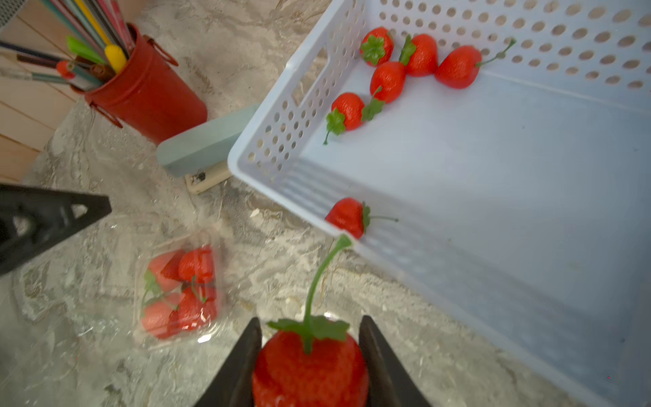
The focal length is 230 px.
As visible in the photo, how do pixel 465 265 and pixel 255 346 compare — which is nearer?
pixel 255 346

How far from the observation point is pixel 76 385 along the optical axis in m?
0.27

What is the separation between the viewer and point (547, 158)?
0.22 metres

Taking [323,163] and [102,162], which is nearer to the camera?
[323,163]

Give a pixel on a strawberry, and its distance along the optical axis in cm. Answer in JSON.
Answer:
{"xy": [309, 369], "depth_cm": 7.0}

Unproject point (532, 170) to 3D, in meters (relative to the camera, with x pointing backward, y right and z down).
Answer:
(-0.217, 0.210, -0.027)

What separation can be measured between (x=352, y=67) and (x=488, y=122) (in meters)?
0.17

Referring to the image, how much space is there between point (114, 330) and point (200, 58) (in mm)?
408

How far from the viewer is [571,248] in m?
0.19

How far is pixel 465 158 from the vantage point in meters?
0.23

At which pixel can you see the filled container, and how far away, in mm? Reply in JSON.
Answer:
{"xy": [179, 292], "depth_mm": 236}

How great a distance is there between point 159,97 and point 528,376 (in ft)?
1.44

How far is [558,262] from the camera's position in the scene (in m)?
0.19

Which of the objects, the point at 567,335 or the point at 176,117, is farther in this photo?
the point at 176,117

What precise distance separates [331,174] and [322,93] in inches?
3.49

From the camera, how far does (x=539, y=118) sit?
0.23 m

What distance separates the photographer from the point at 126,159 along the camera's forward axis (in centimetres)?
37.0

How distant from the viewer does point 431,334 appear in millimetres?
198

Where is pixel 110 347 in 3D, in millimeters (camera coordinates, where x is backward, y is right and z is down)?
(-271, -241, 163)
